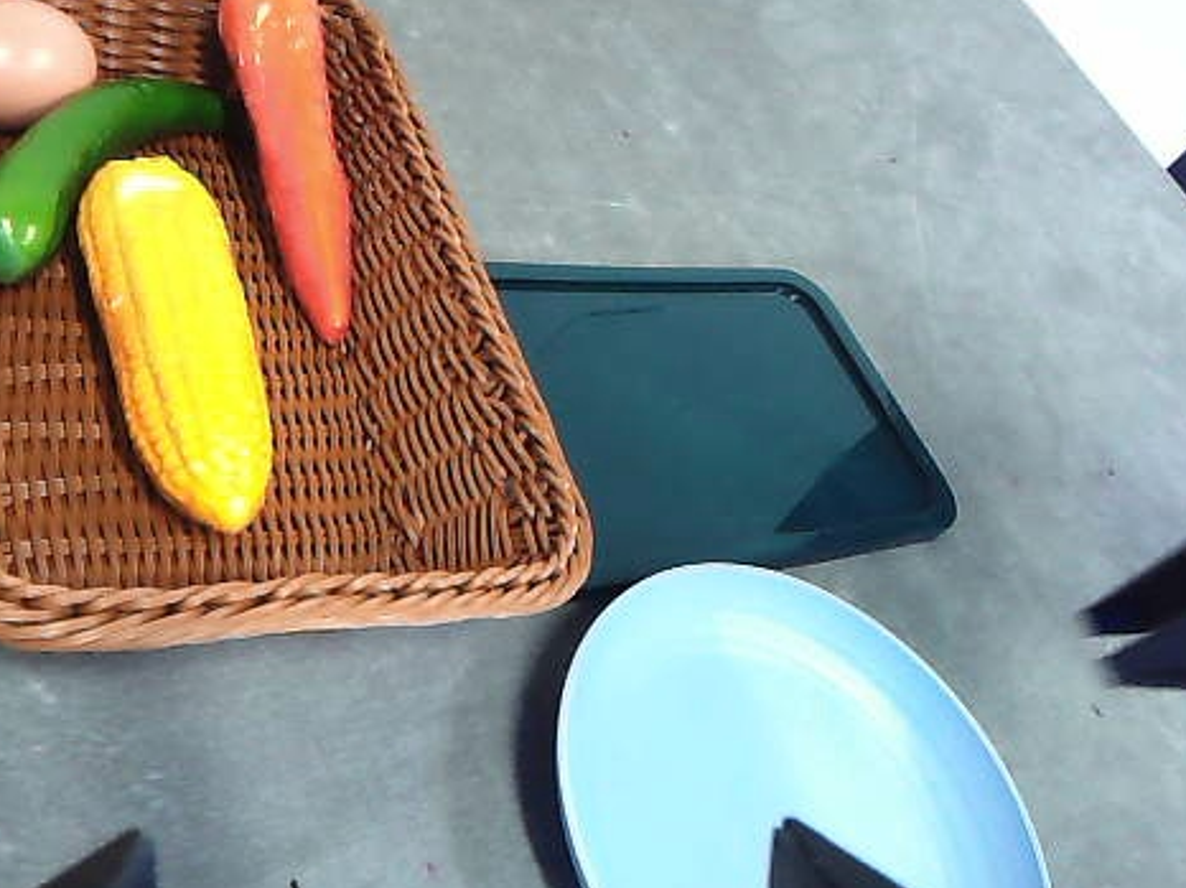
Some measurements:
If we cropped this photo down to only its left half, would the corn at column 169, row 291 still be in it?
yes
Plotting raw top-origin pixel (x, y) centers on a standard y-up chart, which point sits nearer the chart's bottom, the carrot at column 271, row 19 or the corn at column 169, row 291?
the carrot
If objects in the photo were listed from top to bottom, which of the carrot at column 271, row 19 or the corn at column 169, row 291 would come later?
the corn
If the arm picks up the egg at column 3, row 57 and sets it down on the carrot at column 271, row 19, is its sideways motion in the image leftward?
no
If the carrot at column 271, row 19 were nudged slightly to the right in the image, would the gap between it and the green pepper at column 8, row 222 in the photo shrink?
no
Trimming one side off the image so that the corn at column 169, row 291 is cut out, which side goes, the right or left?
left
